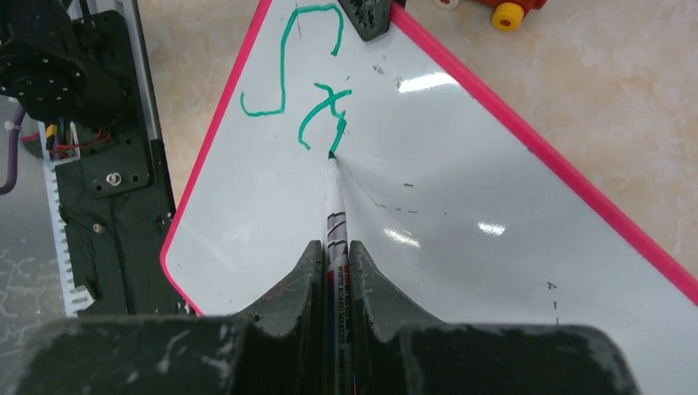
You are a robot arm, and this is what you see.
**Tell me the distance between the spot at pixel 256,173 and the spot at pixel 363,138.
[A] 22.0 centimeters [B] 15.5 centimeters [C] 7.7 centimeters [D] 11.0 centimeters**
[C]

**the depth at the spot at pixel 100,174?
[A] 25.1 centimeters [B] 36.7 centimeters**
[B]

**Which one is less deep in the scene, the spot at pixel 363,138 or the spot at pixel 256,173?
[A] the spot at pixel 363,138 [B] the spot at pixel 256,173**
[A]

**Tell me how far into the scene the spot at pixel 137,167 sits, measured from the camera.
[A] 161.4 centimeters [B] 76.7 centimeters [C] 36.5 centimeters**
[C]

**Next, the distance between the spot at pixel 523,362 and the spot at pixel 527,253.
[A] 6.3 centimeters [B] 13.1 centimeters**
[B]

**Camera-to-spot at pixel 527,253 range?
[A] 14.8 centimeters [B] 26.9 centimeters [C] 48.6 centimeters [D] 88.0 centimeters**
[A]

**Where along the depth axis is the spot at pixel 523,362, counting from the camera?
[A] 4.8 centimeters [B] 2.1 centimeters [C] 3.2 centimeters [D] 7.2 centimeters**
[C]

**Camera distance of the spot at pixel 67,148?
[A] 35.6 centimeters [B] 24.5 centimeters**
[A]

